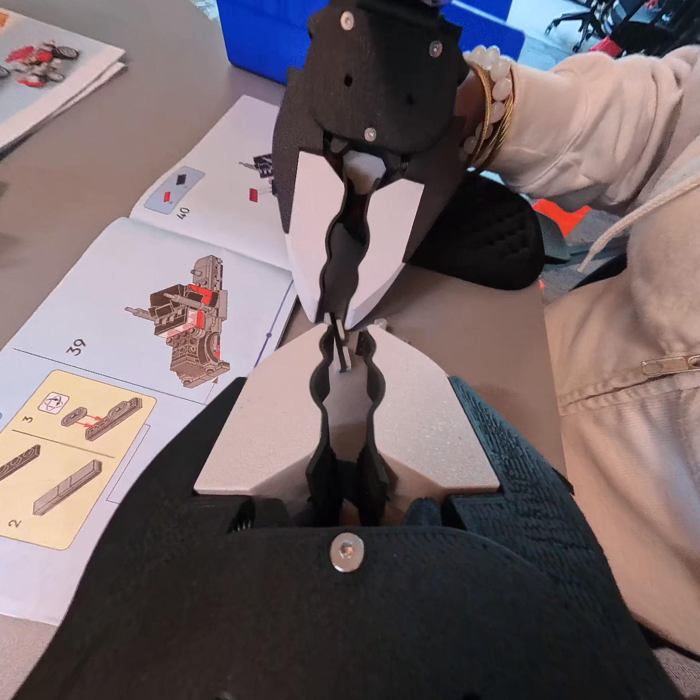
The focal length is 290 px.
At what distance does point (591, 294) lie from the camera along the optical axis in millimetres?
249

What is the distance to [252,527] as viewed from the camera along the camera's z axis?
0.062m

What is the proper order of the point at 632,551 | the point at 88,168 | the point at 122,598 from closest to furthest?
1. the point at 122,598
2. the point at 632,551
3. the point at 88,168

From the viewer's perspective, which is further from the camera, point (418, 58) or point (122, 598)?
point (418, 58)

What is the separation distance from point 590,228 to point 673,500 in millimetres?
1976

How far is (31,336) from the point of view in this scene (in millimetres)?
155

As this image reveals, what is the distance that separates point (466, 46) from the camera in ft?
0.822

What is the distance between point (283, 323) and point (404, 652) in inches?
6.58

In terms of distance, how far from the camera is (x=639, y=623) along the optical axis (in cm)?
19.5

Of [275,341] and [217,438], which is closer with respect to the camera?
[217,438]

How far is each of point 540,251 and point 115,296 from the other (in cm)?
31.5

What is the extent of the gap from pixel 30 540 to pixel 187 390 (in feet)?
0.265

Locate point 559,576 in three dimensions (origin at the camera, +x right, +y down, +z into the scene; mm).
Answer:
(35, 38, 50)

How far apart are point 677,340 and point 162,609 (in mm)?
222

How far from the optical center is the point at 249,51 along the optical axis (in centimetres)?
29.7

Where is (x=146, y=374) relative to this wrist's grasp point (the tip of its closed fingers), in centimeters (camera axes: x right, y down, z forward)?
(-11.0, 2.3, 1.5)

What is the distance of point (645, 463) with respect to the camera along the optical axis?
15.9cm

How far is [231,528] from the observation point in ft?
0.186

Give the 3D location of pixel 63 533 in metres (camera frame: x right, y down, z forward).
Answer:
(-0.121, 0.077, 0.124)

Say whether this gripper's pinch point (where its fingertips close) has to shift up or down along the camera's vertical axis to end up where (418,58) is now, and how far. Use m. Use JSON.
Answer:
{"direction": "up", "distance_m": 0.122}

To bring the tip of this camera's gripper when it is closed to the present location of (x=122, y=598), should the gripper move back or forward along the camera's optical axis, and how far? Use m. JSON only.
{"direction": "back", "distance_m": 0.096}

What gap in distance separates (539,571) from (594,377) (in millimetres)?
186

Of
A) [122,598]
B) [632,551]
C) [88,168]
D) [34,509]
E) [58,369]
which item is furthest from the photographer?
[88,168]

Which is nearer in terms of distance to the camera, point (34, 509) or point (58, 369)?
point (34, 509)

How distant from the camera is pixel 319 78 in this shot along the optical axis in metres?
0.135

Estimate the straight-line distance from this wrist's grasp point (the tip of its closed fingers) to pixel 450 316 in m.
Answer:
0.111

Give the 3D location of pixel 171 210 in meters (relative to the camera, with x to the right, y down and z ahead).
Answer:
(-0.128, -0.100, 0.210)
